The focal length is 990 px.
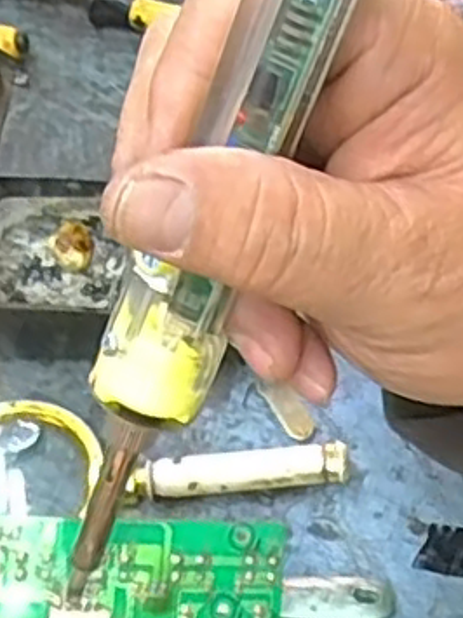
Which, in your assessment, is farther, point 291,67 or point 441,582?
point 441,582

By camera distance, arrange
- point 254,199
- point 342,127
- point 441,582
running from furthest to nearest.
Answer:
1. point 441,582
2. point 342,127
3. point 254,199

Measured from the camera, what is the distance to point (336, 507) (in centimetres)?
34.3

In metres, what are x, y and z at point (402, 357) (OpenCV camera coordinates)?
(0.036, 0.010, 0.208)

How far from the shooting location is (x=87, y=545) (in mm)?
251

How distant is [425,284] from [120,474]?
9.1cm

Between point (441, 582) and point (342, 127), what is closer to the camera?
point (342, 127)

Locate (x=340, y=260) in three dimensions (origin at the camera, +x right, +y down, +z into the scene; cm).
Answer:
(2.1, -0.9, 18.6)

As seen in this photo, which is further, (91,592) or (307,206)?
(91,592)

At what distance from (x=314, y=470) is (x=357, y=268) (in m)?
0.163

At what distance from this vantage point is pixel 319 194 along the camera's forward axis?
186mm

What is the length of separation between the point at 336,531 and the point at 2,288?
165mm

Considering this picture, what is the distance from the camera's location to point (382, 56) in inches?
7.77

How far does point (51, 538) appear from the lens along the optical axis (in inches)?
10.50

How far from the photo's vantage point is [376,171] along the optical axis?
204mm

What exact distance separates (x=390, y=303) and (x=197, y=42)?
0.212 ft

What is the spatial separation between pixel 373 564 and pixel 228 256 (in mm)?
182

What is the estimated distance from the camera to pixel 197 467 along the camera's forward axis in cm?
34.4

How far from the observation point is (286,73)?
0.191 metres

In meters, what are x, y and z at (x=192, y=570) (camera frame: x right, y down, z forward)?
(-0.011, 0.072, 0.278)

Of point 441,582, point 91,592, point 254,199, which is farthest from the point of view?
point 441,582

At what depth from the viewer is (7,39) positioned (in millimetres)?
486

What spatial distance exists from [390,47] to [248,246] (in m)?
0.053
